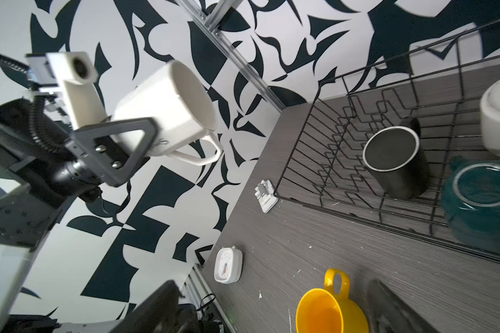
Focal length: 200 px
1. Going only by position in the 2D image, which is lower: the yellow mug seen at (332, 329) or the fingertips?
the yellow mug seen at (332, 329)
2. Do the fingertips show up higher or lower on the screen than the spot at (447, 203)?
lower
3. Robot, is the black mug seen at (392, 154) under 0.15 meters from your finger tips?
no
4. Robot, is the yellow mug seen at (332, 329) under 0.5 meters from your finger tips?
yes
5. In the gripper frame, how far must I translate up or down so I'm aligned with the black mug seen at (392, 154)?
down by 0.024 meters
